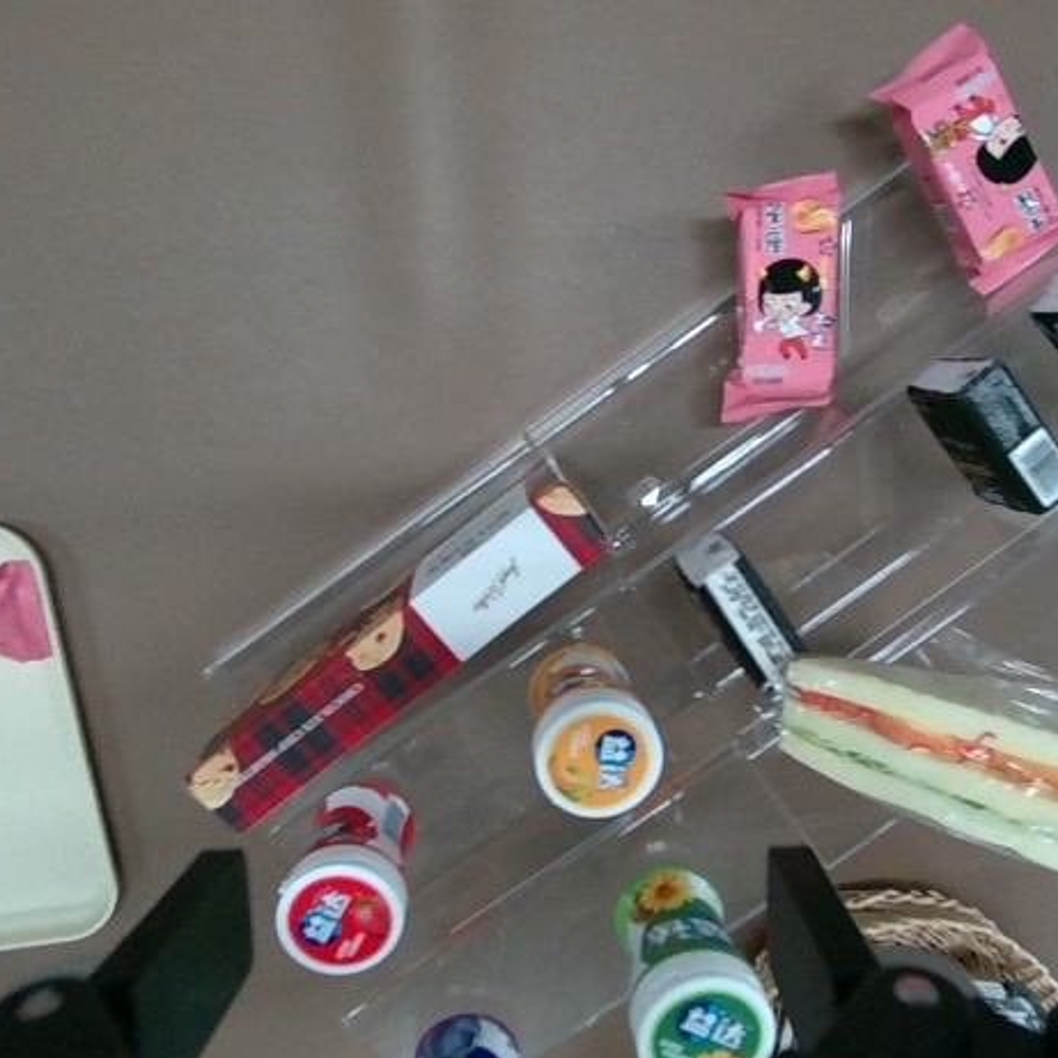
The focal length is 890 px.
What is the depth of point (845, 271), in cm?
51.0
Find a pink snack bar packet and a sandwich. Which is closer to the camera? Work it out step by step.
Pink snack bar packet: at (958, 125), depth ≈ 43.5 cm
Sandwich: at (1013, 767), depth ≈ 33.4 cm
Comparison: 33.4 < 43.5
Closer to the camera: sandwich
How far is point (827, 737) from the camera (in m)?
0.381
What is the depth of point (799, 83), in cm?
48.9
